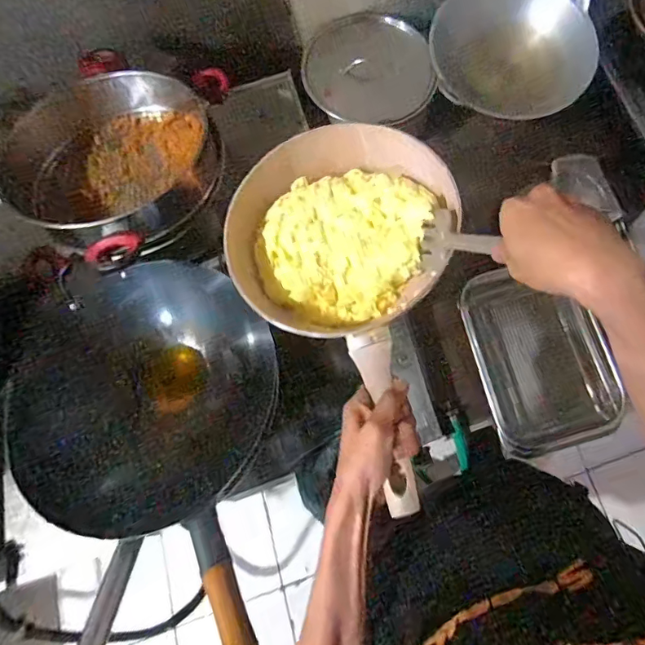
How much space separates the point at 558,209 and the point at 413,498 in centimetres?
30.4

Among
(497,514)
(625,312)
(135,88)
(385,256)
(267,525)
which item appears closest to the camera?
(625,312)

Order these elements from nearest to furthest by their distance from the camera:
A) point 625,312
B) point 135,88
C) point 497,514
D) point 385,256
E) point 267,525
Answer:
point 625,312 < point 497,514 < point 385,256 < point 135,88 < point 267,525

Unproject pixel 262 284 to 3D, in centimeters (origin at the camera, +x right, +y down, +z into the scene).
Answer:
(-7.3, -5.5, 65.1)

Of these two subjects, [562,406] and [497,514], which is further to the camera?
[562,406]

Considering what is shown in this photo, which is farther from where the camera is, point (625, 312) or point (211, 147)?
point (211, 147)

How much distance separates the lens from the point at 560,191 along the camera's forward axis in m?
0.84

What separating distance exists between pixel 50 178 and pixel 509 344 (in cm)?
86.6

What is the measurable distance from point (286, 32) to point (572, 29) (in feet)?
2.00

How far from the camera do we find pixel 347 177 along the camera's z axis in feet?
2.22

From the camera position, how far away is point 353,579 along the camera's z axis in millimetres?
478

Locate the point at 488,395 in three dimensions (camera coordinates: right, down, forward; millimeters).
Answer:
(276, 116, 781)

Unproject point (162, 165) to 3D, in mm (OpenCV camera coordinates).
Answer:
(-289, -297, 913)

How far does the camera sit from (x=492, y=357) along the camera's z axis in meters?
0.84

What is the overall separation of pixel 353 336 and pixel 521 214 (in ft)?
0.84

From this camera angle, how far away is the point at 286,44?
102.6cm

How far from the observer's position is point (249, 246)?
2.157 feet

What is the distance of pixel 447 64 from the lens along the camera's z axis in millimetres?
880

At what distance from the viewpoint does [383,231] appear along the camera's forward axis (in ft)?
2.08

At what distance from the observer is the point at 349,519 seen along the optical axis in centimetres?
49.2

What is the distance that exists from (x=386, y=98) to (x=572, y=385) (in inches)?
24.58

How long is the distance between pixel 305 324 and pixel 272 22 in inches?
30.49

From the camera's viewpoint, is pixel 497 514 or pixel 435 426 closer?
pixel 497 514
